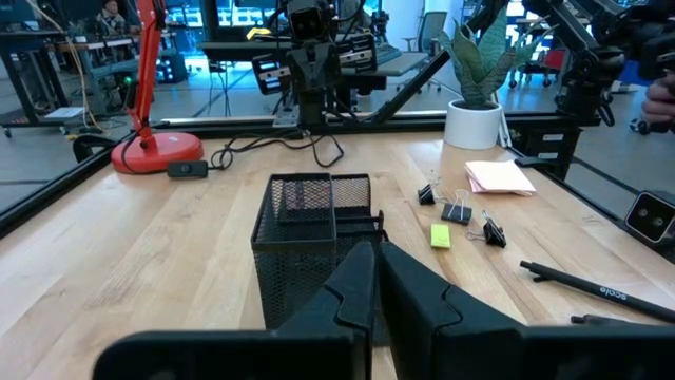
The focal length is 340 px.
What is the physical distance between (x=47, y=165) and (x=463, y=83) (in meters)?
3.54

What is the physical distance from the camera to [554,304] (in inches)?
11.74

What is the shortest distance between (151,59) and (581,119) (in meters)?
0.85

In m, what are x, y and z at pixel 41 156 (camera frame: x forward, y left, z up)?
(3.051, 2.697, 0.337)

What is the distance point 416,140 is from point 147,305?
54.6cm

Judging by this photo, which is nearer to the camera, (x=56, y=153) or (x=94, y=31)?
(x=56, y=153)

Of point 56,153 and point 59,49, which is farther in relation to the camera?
point 59,49

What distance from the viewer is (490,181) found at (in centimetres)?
48.5

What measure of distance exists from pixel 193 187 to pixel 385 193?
0.29m

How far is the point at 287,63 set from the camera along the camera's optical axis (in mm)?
522

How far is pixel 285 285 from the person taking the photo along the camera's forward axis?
9.35 inches

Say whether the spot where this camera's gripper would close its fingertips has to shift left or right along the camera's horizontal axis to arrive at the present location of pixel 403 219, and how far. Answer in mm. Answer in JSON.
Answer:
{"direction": "right", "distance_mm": 69}

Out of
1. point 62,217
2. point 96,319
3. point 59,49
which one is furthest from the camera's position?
point 59,49

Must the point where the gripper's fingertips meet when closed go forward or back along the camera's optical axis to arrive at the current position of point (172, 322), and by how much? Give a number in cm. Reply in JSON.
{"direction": "forward", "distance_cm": 17.8}

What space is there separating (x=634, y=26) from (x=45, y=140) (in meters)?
4.51

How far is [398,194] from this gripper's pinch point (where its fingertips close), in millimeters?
383

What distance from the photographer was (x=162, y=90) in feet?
16.25

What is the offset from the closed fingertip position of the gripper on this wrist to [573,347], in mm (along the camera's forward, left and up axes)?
(-75, -14, 3)

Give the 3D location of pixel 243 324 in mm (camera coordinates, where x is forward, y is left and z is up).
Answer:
(286, 82, -110)

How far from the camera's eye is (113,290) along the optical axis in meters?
0.32

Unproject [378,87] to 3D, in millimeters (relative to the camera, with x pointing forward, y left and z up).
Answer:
(1079, -120, 338)

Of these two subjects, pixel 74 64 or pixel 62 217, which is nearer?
pixel 62 217

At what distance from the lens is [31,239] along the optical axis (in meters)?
0.40

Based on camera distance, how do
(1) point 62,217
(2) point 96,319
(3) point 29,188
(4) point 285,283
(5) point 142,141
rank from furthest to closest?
(3) point 29,188 → (5) point 142,141 → (1) point 62,217 → (2) point 96,319 → (4) point 285,283

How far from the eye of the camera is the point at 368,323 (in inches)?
2.41

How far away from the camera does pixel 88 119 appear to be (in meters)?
3.72

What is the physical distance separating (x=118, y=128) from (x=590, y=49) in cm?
410.3
